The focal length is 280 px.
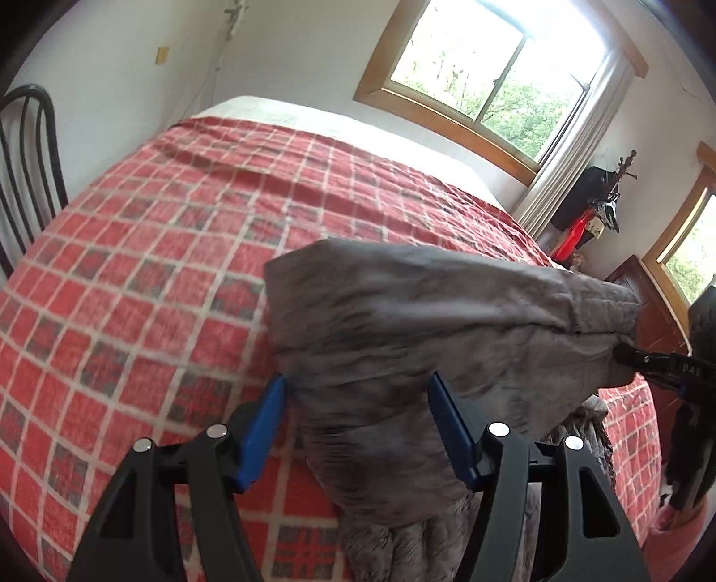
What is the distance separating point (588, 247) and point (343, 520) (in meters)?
2.967

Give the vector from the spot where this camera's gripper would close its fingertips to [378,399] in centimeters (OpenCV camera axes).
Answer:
(1.0, 1.2, 0.0)

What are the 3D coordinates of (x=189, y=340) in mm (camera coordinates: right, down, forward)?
(-136, 29, 191)

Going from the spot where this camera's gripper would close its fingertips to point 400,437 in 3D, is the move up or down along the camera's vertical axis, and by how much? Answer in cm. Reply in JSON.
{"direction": "down", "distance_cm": 3.2}

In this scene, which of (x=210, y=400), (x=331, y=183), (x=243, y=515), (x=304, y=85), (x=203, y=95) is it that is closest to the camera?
(x=243, y=515)

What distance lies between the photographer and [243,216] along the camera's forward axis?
303mm

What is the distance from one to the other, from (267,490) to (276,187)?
1.206 feet

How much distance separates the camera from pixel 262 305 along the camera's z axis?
0.781 feet

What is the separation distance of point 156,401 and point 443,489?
197mm

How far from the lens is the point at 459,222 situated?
1.651ft

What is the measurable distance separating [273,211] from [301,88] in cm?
145.4

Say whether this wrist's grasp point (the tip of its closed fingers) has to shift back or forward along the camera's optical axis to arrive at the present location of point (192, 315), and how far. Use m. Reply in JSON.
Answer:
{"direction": "forward", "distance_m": 0.075}

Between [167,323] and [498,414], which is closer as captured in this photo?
[498,414]

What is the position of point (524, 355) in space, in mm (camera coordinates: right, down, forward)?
(98, 30, 138)

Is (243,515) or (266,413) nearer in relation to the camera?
(266,413)

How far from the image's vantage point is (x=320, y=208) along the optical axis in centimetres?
36.6

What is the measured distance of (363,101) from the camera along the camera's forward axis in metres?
1.336

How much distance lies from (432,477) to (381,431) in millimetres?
38

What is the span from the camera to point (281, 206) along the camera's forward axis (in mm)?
340

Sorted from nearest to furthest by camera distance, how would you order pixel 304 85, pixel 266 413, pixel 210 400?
pixel 266 413 → pixel 210 400 → pixel 304 85

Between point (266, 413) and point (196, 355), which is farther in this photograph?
point (196, 355)

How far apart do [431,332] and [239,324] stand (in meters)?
0.160

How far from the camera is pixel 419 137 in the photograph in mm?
1503

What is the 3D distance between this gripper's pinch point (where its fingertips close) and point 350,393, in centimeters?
1.0

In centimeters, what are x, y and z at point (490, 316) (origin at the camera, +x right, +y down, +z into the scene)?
(7.2, 0.6, 13.6)

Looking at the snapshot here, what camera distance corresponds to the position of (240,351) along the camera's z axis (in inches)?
8.03

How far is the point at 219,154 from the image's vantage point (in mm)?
383
